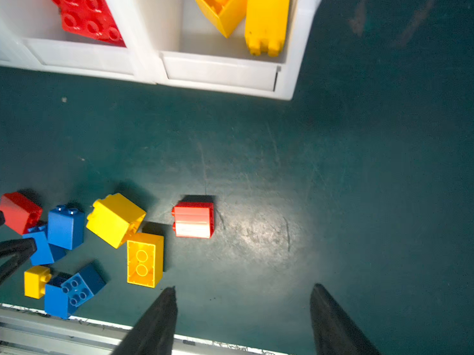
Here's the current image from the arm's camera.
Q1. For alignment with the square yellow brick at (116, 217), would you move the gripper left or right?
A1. left

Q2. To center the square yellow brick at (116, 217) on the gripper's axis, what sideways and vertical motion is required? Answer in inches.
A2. left by 4.7; down by 1.7

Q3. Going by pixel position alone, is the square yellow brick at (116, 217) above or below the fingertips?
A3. above

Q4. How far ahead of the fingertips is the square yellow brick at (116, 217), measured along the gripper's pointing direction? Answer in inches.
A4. 4.6

